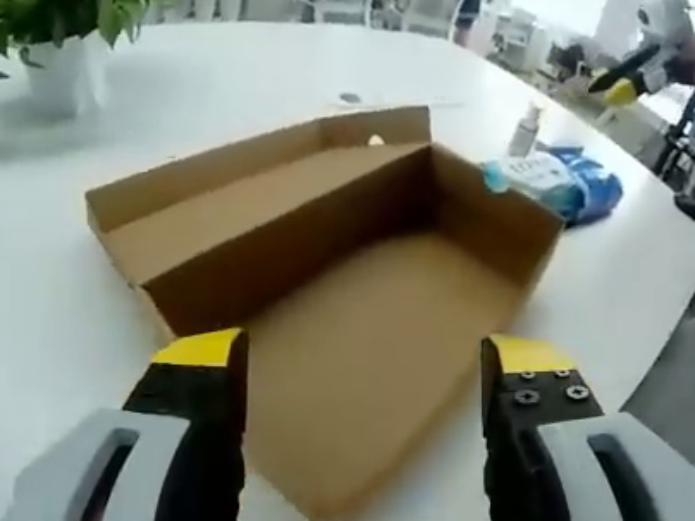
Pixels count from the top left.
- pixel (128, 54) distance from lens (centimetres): 59.9
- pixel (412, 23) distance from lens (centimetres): 264.6
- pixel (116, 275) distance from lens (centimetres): 26.7
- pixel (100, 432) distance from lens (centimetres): 5.9
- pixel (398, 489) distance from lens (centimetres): 20.6
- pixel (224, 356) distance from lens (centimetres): 9.9
